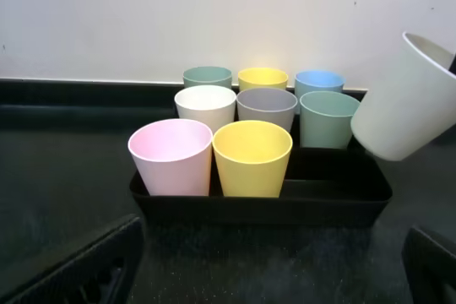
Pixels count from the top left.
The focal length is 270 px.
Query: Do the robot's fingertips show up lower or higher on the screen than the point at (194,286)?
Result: The robot's fingertips are higher in the picture.
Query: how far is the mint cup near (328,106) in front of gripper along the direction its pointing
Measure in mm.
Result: Approx. 287 millimeters.
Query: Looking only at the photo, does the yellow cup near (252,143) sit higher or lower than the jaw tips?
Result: The yellow cup near (252,143) is higher in the photo.
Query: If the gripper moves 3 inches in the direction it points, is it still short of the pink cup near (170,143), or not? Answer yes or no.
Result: yes
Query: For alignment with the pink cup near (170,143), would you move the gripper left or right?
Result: Confirmed: left.
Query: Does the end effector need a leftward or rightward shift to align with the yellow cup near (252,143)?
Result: It's left for the yellow cup near (252,143).
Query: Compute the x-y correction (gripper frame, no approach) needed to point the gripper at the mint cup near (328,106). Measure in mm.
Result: To line the gripper up with the mint cup near (328,106) in its own frame, it should move 73 millimeters to the right and 34 millimeters down.
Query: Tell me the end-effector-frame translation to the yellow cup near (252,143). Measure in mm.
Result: Shift 20 millimeters to the left, 48 millimeters down and 196 millimeters forward.
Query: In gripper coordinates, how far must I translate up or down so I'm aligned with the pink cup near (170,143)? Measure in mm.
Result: For the arm to point straight at the pink cup near (170,143), its up/down shift in the gripper frame is 46 millimeters down.
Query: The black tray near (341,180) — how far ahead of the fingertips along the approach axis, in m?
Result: 0.220 meters along the approach axis.
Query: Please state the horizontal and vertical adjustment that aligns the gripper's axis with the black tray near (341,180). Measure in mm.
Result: The sideways and vertical offset from the gripper's axis to the black tray near (341,180) is 87 millimeters to the right and 106 millimeters down.
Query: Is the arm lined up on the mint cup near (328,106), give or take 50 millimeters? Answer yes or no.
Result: no
